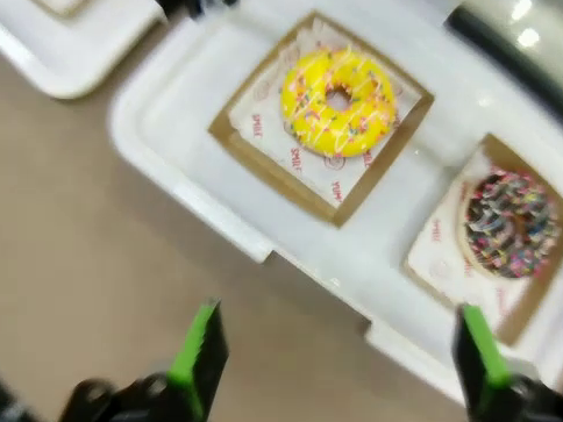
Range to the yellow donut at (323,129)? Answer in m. 0.320 m.
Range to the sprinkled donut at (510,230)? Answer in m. 0.323 m.
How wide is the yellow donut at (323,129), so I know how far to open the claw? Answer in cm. 9.2 cm.
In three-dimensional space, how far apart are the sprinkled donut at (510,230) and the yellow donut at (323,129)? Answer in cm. 17.3 cm.
